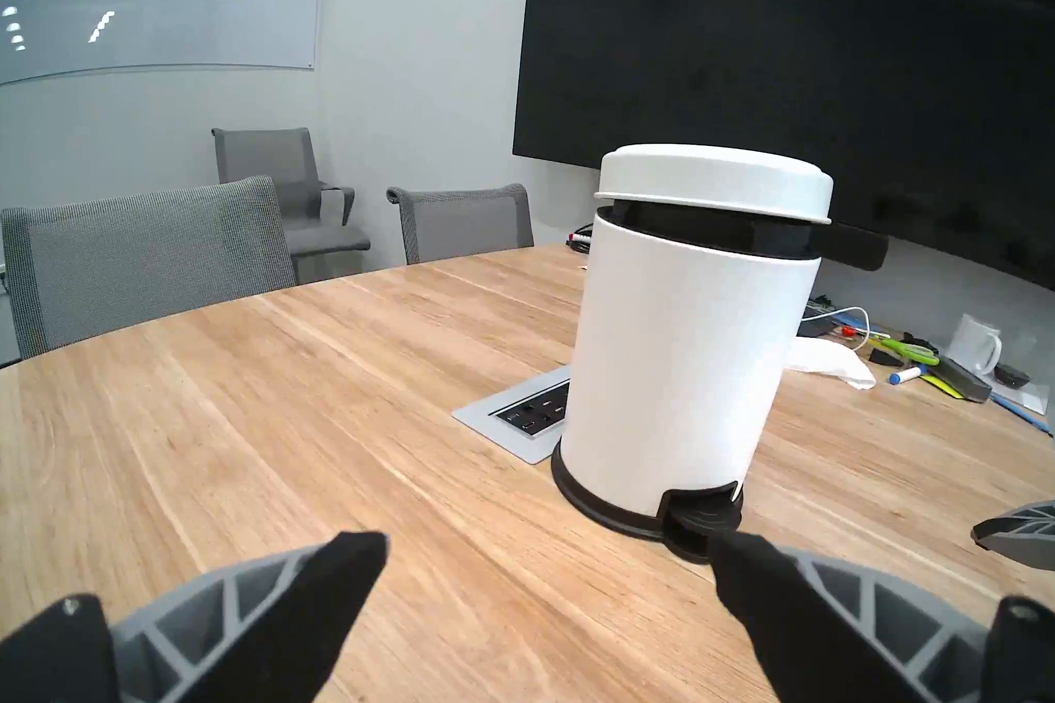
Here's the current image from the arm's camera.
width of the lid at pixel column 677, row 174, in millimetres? approx. 34 millimetres
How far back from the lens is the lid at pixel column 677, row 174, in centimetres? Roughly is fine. approx. 29 centimetres
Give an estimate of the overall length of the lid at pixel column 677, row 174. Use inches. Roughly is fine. approx. 6 inches
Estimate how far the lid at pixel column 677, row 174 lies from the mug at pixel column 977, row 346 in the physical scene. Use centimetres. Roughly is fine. approx. 93 centimetres
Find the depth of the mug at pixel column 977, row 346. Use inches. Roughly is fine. approx. 34 inches
